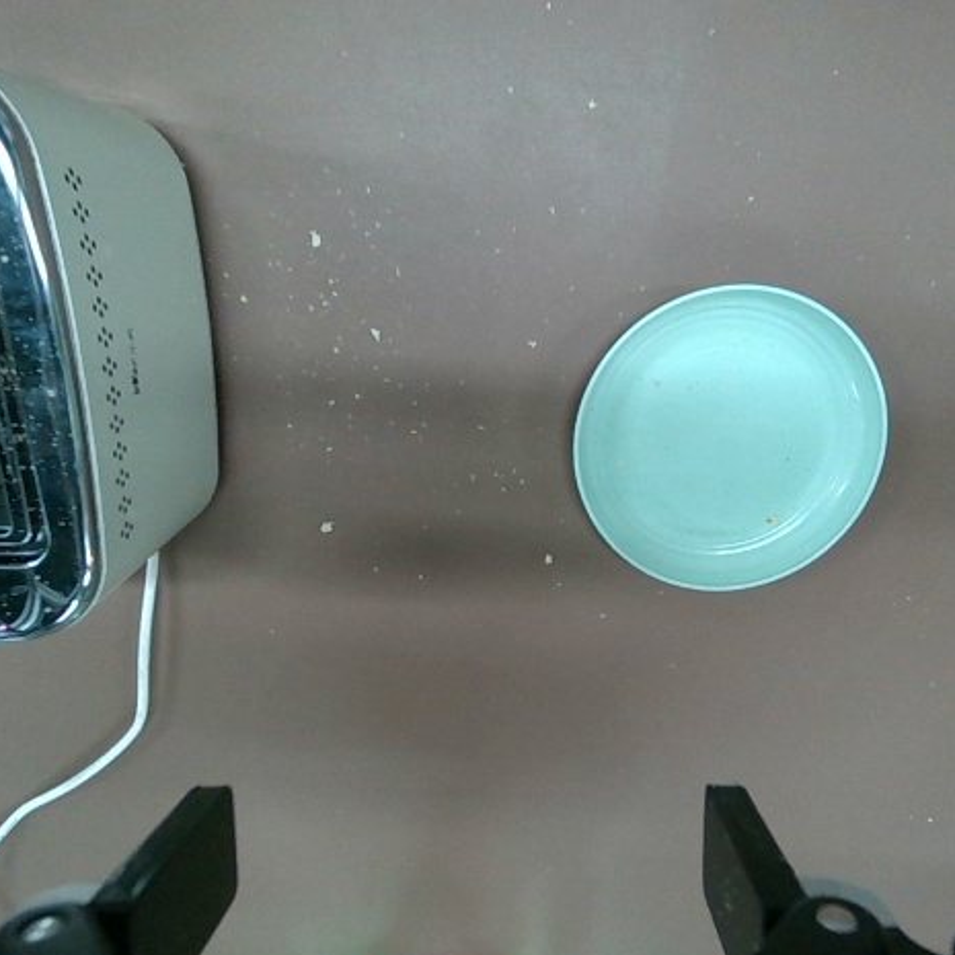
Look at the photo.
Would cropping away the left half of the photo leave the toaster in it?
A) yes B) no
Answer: B) no
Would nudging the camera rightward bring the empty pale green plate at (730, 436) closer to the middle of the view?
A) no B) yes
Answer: B) yes
